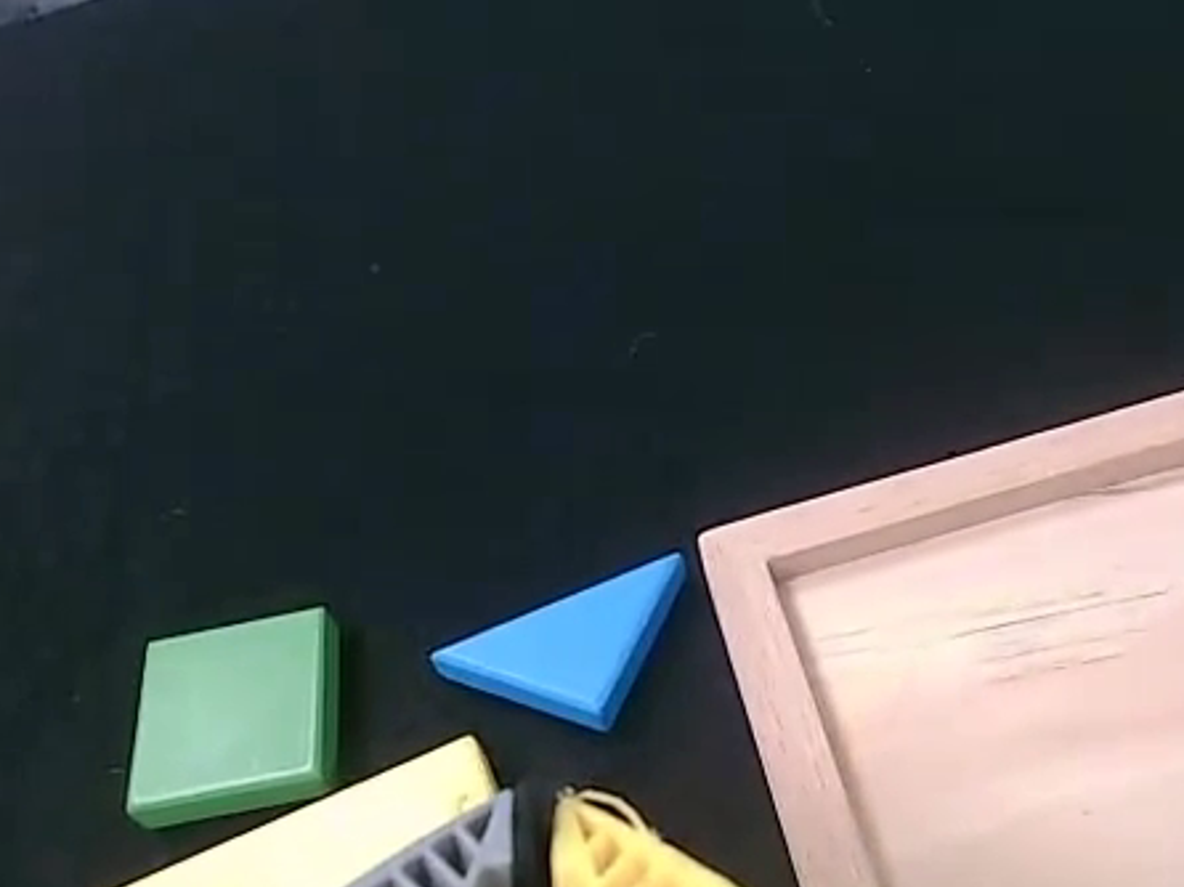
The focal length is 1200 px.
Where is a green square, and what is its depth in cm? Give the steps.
Pixel: (237, 713)
Edges: (134, 737), (337, 699)
Size in pixels = √((337 − 134)² + (737 − 699)²) = 207 px
Actual size ≈ 3.5 cm
Distance = focal length × actual size ÷ size in pixels = 1200 × 3.5 ÷ 207 = 20.3 cm
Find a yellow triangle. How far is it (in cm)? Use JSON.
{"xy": [311, 859], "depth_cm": 18.7}
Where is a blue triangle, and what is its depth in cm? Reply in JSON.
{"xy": [577, 644], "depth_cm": 20.1}
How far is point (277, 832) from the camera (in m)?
0.190
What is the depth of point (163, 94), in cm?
32.3
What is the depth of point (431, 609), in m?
0.218
